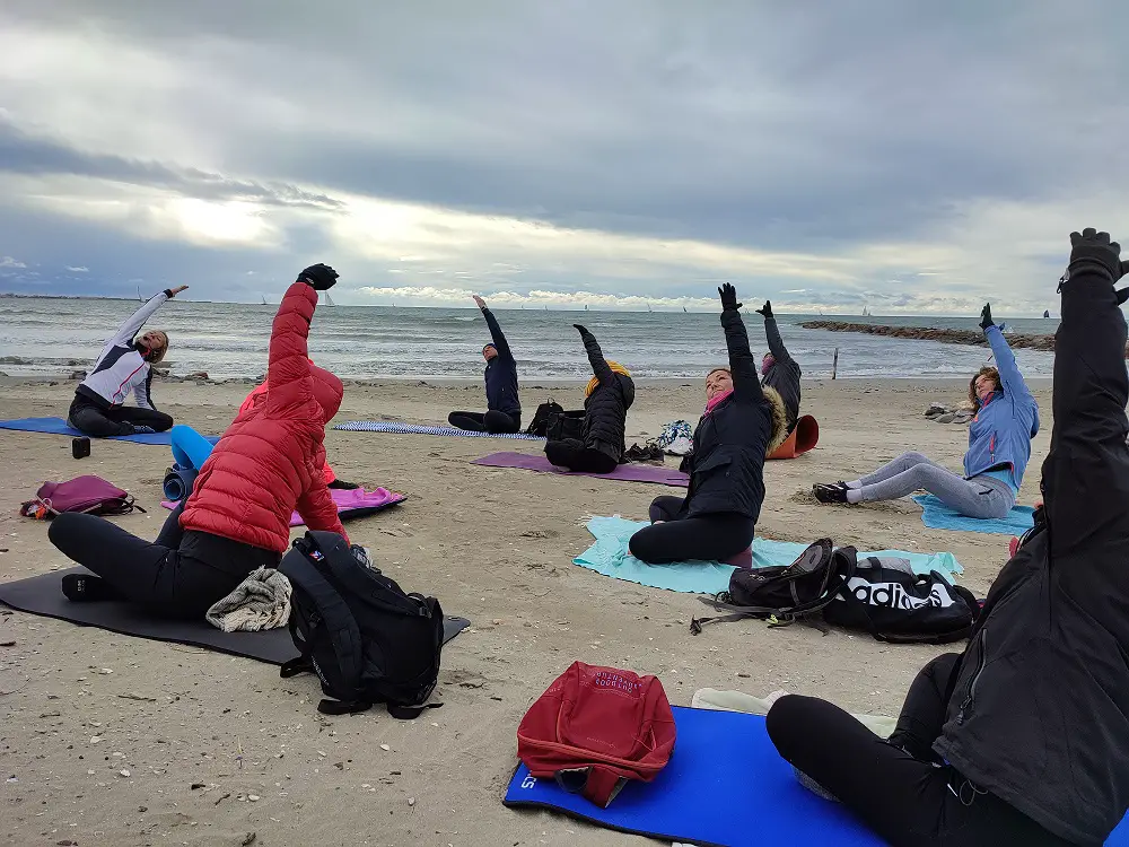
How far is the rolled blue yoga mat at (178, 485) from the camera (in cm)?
628.1
